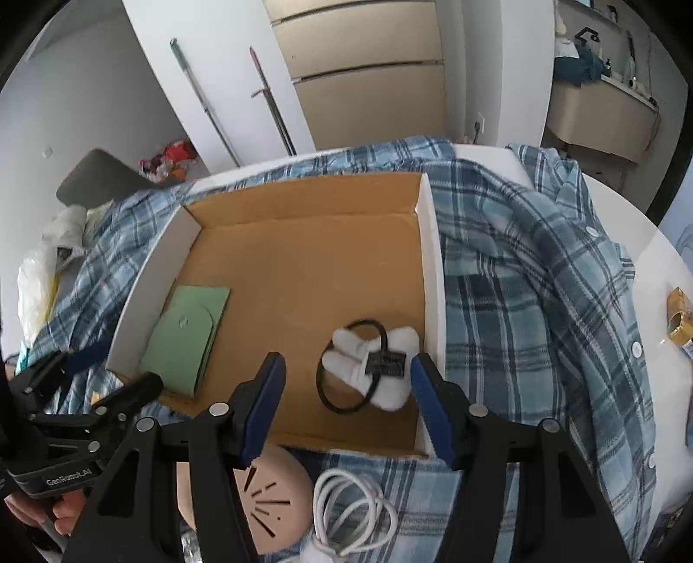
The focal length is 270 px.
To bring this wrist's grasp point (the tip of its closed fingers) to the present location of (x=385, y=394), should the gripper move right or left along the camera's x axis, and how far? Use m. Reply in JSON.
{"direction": "right", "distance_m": 0.018}

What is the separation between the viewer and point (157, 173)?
195.6cm

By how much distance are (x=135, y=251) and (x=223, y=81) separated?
139.0 centimetres

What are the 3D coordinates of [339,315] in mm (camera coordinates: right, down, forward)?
(-4, 17, 178)

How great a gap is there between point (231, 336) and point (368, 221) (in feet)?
0.467

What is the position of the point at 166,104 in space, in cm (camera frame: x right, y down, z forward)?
(-210.3, -217.3, 201.6)

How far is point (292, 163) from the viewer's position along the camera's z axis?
0.293 m

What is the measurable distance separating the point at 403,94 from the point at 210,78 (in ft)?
3.650

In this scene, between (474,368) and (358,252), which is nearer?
(474,368)

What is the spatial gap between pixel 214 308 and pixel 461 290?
0.189 meters

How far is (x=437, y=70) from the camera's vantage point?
0.617 meters

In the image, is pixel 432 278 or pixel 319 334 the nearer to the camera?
pixel 432 278

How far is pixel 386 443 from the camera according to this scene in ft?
0.426

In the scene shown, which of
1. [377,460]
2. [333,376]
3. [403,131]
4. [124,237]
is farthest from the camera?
[403,131]

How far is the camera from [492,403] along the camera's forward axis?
12.7 cm

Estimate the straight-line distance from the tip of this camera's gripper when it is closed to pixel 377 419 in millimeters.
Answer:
42

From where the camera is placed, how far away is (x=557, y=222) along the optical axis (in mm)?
134

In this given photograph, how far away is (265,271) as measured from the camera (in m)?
0.211

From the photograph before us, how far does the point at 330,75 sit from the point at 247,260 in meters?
0.833

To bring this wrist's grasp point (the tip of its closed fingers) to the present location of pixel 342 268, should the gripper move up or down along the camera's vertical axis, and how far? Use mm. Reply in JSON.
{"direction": "up", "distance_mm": 52}

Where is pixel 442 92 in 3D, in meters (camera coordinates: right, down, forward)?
(0.333, -0.677, 0.689)

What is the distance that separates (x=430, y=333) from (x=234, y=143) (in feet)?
5.717

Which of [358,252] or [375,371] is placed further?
[358,252]

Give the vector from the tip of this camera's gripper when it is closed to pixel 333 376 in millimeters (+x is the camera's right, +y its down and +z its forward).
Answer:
(-8, 17, 27)

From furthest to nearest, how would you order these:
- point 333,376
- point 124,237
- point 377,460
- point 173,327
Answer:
point 124,237, point 173,327, point 333,376, point 377,460

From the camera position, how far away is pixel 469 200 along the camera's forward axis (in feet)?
0.662

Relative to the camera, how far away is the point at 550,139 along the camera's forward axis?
1020 mm
